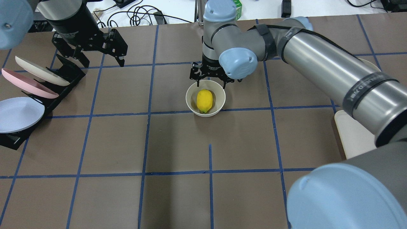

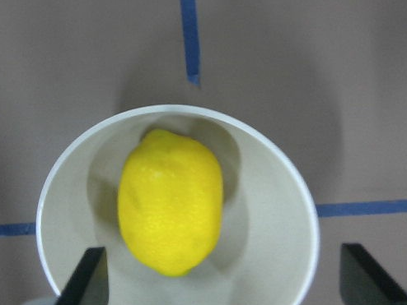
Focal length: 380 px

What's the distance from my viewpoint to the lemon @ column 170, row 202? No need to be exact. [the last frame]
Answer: 0.21 meters from the camera.
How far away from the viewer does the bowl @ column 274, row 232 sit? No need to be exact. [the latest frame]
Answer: 0.24 meters.
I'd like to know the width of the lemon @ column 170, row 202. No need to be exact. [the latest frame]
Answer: 0.06 meters
